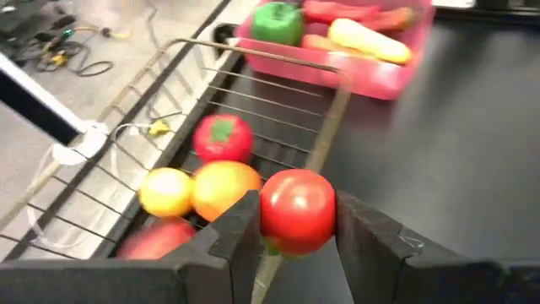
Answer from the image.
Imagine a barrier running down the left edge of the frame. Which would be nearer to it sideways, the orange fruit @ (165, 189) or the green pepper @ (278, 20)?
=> the orange fruit
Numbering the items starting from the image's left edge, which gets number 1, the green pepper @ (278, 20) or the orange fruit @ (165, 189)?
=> the orange fruit
